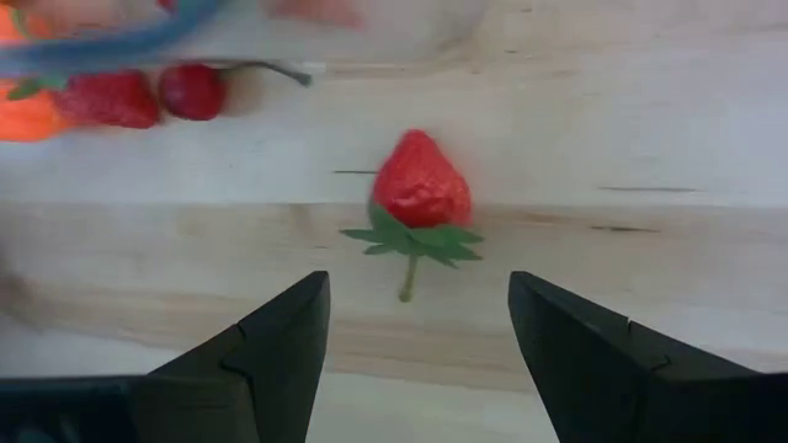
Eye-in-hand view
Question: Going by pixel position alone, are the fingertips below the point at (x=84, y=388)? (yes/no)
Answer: no

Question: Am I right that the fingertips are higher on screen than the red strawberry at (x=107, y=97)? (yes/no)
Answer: no

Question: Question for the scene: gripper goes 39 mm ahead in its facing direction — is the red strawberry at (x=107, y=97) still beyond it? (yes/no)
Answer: yes

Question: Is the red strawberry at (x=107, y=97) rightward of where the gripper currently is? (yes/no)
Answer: no

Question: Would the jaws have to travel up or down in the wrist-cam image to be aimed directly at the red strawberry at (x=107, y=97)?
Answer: up

